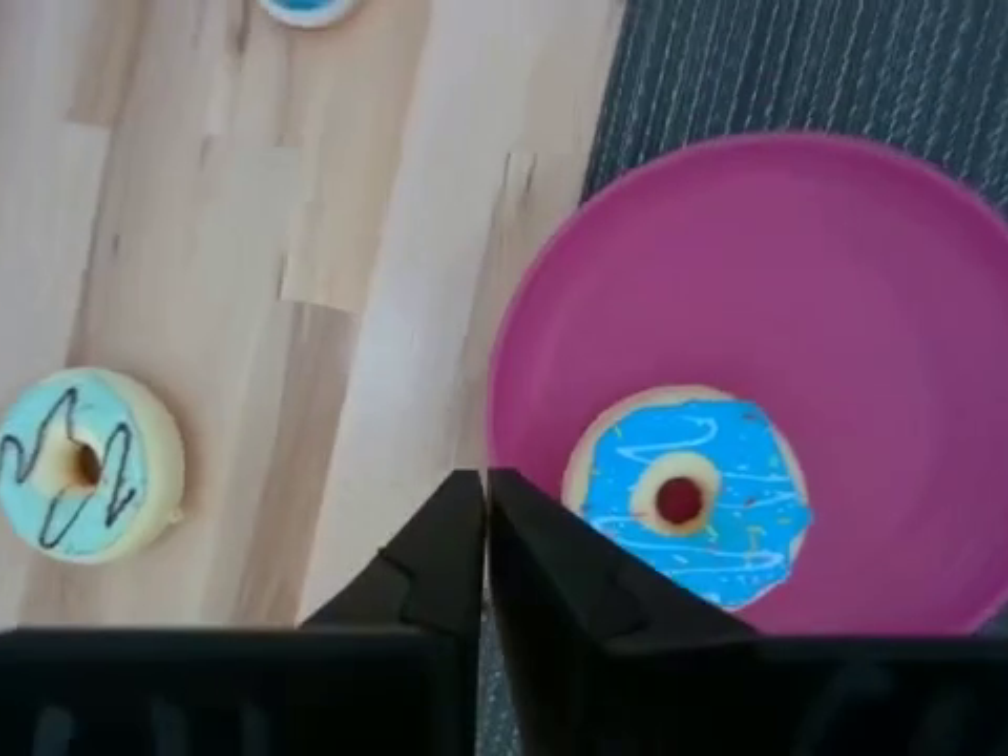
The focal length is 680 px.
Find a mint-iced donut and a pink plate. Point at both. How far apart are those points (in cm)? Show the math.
Mint-iced donut: pixel (87, 439), depth ≈ 27.1 cm
Pink plate: pixel (786, 271), depth ≈ 24.6 cm
Difference in the image plane ≈ 27.4 cm
Depth difference = 27.1 − 24.6 = 2.5 cm
Total distance = √(difference in the image plane² + depth difference²) = √(27.4² + 2.5²) = 27.5 cm
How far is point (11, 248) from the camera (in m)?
0.30
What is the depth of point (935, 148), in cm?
24.3
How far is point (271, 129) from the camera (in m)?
0.28
